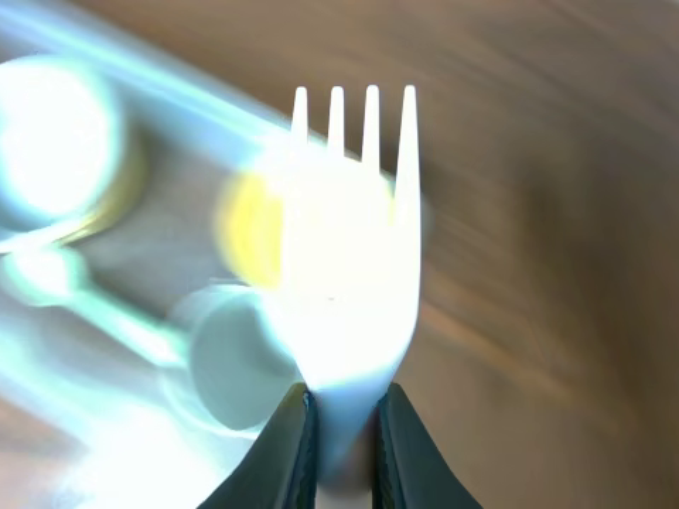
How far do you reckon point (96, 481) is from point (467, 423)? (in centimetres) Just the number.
25.6
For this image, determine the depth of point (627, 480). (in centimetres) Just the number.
30.8
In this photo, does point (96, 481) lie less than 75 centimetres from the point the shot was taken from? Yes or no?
yes
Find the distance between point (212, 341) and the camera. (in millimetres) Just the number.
327
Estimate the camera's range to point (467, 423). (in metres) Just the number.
0.316
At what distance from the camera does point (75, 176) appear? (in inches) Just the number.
13.0
